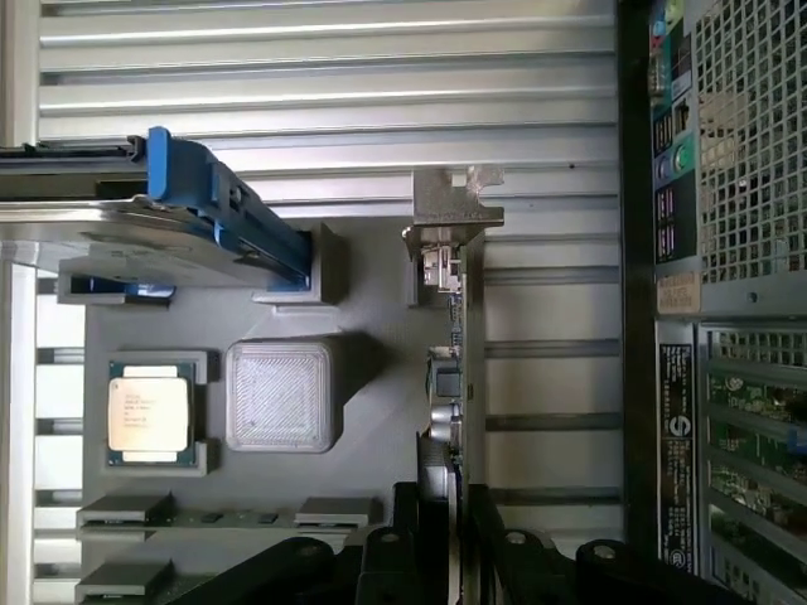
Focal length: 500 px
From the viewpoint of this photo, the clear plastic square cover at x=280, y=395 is 0.123 m away.
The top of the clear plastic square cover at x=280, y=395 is 0.148 m above the table.
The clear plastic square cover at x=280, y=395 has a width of 0.027 m.
